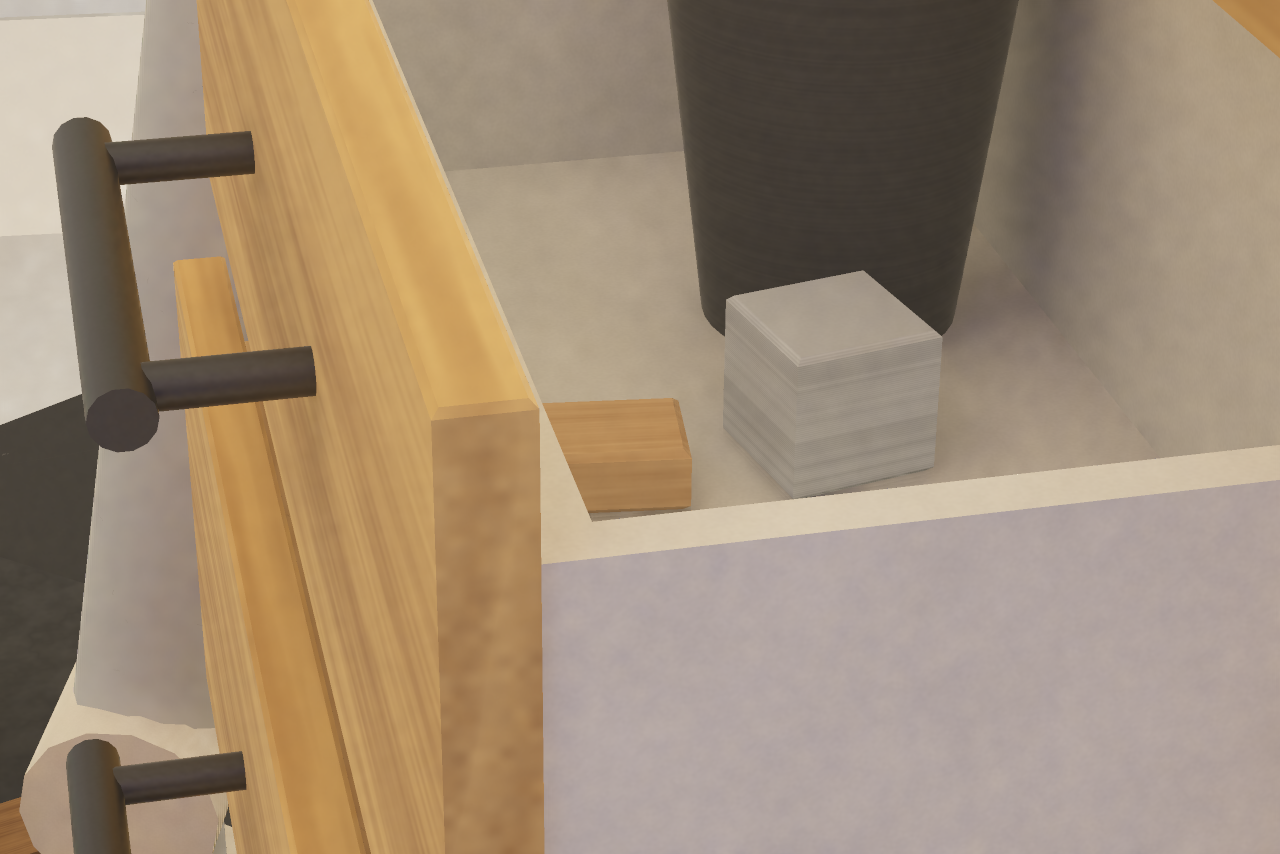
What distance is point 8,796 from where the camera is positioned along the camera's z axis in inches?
45.11

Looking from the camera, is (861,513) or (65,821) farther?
(65,821)

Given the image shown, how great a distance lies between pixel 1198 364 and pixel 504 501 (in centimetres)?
23.1

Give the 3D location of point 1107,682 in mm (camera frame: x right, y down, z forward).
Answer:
(58, 31, 347)

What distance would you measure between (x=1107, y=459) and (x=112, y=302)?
19.4 centimetres

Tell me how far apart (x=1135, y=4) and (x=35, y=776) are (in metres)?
0.579

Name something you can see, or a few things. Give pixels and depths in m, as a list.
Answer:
- block [625,453]: 0.507 m

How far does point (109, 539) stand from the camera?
94.5 centimetres

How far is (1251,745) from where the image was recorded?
35.7cm

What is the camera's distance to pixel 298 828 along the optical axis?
464 mm

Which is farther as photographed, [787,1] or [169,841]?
[169,841]

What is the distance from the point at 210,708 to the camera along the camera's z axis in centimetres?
98.5

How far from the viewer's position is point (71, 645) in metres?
1.244

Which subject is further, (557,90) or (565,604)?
(557,90)

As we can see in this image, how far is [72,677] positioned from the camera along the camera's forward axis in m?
1.020

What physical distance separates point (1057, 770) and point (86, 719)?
67.0 cm

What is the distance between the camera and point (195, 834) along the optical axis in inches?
38.60

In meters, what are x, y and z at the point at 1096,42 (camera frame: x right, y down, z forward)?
(0.088, -0.074, 0.543)
